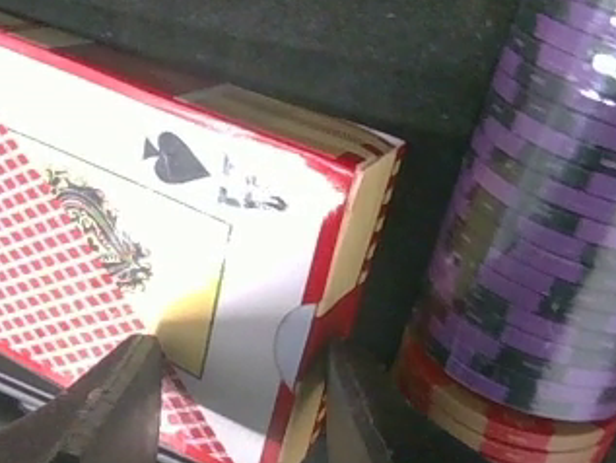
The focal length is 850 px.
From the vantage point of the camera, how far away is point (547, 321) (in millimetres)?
126

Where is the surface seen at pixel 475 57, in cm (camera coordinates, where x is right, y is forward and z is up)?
(2.6, 13.2, 2.7)

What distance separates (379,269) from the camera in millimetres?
150

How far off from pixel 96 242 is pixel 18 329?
0.099ft

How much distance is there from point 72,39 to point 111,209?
1.22 inches

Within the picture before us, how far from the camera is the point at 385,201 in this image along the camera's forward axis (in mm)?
142

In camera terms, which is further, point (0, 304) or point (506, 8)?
point (0, 304)

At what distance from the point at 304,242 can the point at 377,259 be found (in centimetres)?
2.1

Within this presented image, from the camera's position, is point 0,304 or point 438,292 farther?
point 0,304

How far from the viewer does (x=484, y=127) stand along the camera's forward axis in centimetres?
12.9

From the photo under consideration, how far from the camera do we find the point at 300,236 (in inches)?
5.21

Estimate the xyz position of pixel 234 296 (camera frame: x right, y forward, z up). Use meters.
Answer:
(-0.012, 0.141, -0.011)

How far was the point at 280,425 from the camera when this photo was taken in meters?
0.146

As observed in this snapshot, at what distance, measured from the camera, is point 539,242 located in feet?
0.403

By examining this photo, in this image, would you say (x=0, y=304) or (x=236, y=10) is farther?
(x=0, y=304)

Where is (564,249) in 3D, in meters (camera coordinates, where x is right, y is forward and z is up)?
(0.036, 0.122, -0.003)

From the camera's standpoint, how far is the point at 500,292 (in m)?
0.128

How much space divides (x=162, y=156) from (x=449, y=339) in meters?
0.055

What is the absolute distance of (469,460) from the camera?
0.291 feet
